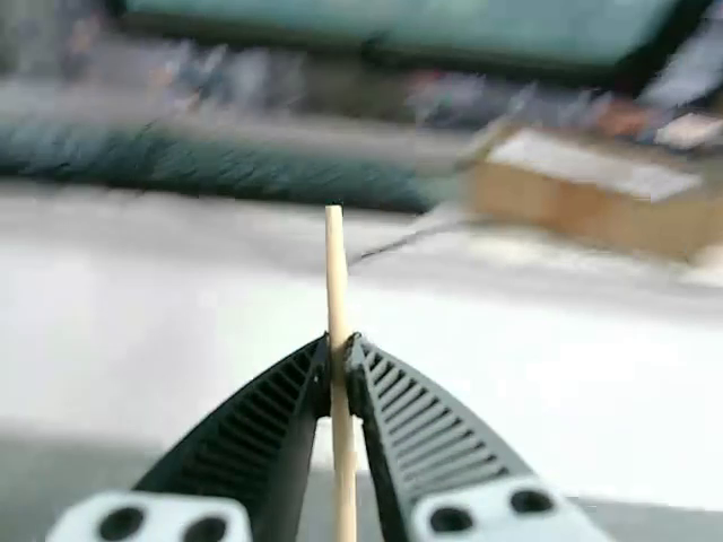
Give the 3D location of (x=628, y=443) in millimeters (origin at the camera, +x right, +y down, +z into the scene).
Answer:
(253, 163, 485)

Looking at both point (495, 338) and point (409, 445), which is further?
point (495, 338)

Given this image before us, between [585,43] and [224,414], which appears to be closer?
[224,414]

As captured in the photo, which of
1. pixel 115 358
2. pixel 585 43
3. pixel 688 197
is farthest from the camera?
pixel 585 43

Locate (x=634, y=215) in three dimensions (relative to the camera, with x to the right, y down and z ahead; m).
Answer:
(0.198, -0.041, 0.372)

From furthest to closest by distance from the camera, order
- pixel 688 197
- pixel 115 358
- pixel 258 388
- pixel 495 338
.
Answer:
pixel 115 358, pixel 495 338, pixel 688 197, pixel 258 388

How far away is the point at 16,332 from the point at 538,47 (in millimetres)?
619

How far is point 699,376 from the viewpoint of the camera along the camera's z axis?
0.45m

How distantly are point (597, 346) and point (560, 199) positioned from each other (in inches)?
5.79

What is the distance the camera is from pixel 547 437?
1.601ft

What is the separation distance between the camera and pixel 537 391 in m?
0.47

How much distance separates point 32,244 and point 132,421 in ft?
0.66

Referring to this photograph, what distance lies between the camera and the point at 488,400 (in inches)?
18.64

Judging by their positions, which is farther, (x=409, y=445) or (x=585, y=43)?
(x=585, y=43)

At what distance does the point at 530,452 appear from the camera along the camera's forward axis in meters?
0.50

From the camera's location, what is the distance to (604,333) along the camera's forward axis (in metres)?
0.44

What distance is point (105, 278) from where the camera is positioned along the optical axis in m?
0.46

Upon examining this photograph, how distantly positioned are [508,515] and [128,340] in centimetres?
47.8

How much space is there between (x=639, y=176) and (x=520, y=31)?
0.27 metres

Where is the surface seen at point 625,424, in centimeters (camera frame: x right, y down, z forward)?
(24.5, 14.1, 47.5)

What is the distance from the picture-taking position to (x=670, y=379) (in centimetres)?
45.0

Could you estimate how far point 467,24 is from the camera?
1.863 feet

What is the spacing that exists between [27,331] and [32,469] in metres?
0.15
